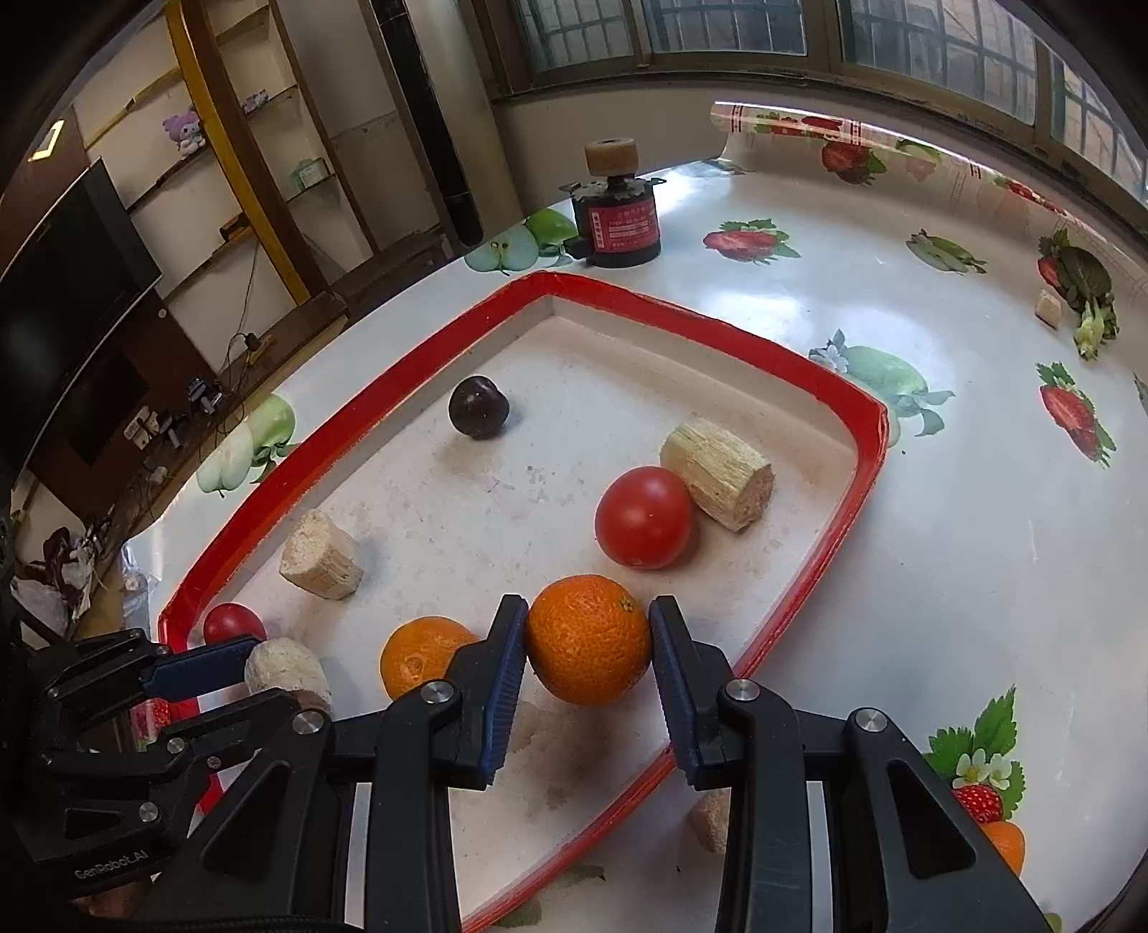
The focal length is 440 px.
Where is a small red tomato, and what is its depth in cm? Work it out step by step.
Location: (643, 519)
Endpoints: (644, 466), (644, 568)
Span in pixels = 568 − 466 = 102 px
True span ≈ 3.2 cm
Depth = focal length × true span / span in pixels = 440 × 3.2 / 102 = 13.8 cm
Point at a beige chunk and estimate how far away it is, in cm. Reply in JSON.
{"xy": [727, 477], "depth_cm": 13.4}
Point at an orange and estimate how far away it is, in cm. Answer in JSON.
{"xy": [587, 633], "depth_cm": 10.4}
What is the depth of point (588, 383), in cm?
20.8
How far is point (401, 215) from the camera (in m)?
1.586
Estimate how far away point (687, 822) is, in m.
0.101
